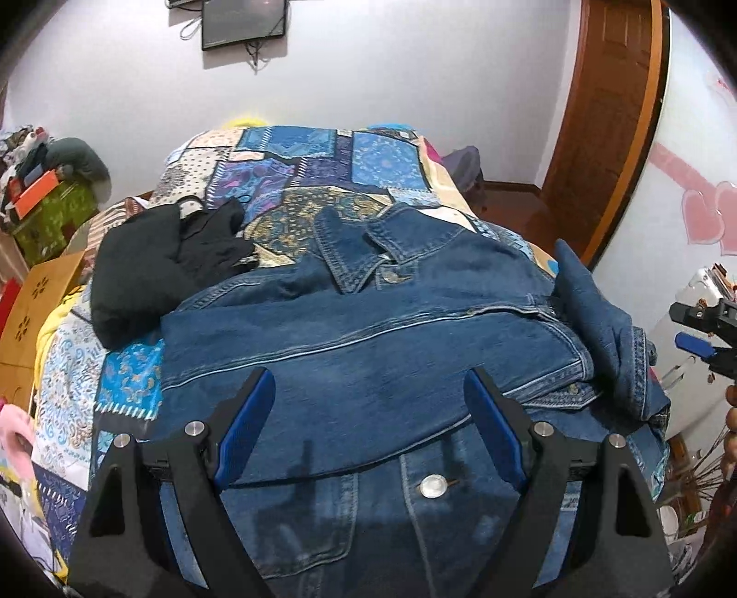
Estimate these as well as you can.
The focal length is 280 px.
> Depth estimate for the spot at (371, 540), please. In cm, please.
About 12.1 centimeters from the camera.
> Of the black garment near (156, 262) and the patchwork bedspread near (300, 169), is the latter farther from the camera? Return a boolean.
True
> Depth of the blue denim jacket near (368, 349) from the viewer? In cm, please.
Roughly 21.7 centimeters from the viewpoint.
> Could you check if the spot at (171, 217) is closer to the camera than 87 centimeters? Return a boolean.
True
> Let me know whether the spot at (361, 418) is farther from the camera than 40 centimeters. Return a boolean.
False
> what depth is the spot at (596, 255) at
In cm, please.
I'd say 97.2 centimeters.
